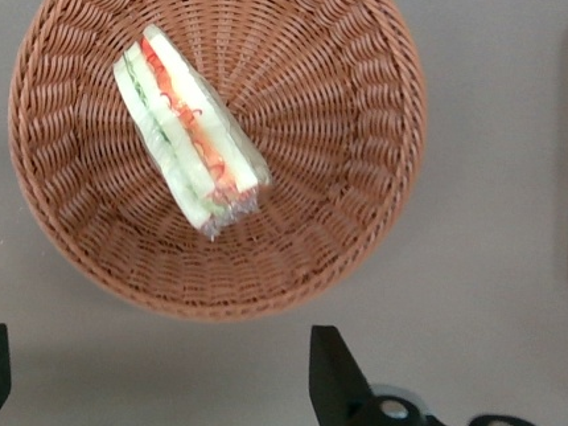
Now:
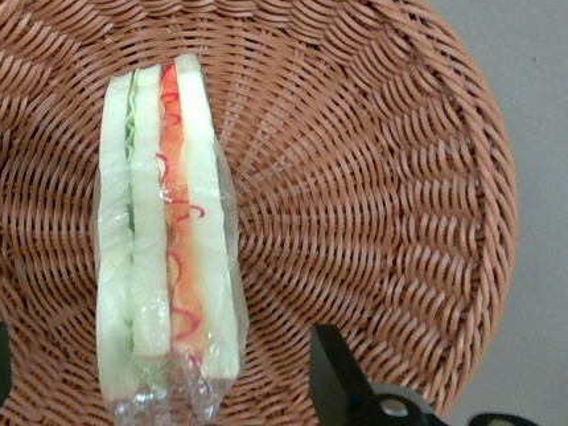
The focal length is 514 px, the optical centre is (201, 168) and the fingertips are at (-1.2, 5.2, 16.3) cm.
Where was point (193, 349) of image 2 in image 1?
[228, 181]
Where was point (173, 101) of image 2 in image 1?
[155, 58]
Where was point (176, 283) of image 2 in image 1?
[204, 154]
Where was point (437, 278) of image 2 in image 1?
[383, 130]
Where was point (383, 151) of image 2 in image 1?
[333, 50]
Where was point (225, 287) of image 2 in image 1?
[229, 141]
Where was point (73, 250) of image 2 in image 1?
[148, 182]
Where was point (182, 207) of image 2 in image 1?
[188, 114]
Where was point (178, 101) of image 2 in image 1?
[157, 56]
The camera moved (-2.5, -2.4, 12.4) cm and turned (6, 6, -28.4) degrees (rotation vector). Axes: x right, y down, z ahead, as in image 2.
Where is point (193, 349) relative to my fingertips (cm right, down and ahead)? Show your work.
Same point in image 1: (228, 181)
Lens distortion: small
With the camera's turn undone = (228, 181) rotated by (-6, -6, 28.4) degrees = (154, 231)
Shift in y = 231 − 349 = -118 px
Pixels from centre = 231 − 168 = 63 px
Depth = (focal length × move down − pixels from centre × move ahead) ÷ shift = (514 × (-2.4) − 63 × 12.4) ÷ (-118) = (-1233.6 − 781.2) ÷ (-118) = -2014.8 ÷ (-118) = 17.1 cm
Right of the camera = (x − centre x) × depth ÷ focal length = (193 − 201) × 17.1 ÷ 514 = -0.3 cm
Down from the camera = (y − centre y) × depth ÷ focal length = (349 − 168) × 17.1 ÷ 514 = 6.0 cm
Offset = (right, down, depth) − fingertips = (-0.3, 6.0, 17.1) − (-1.2, 5.2, 16.3) = (0.9, 0.8, 0.8) cm
If I closed now, would that point be between the fingertips? maybe
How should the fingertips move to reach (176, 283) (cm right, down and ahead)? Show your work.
Same point in image 1: (204, 154)
Lens distortion: small
With the camera's turn undone = (204, 154) rotated by (-6, -6, 28.4) degrees = (145, 196)
Shift in y = 196 − 283 = -87 px
Pixels from centre = 196 − 168 = 28 px
Depth = (focal length × move down − pixels from centre × move ahead) ÷ shift = (514 × (-2.4) − 28 × 12.4) ÷ (-87) = (-1233.6 − 347.2) ÷ (-87) = -1580.8 ÷ (-87) = 18.2 cm
Right of the camera = (x − centre x) × depth ÷ focal length = (176 − 201) × 18.2 ÷ 514 = -0.9 cm
Down from the camera = (y − centre y) × depth ÷ focal length = (283 − 168) × 18.2 ÷ 514 = 4.1 cm
Offset = (right, down, depth) − fingertips = (-0.9, 4.1, 18.2) − (-1.2, 5.2, 16.3) = (0.3, -1.1, 1.9) cm
If I closed now, would that point be between the fingertips? no
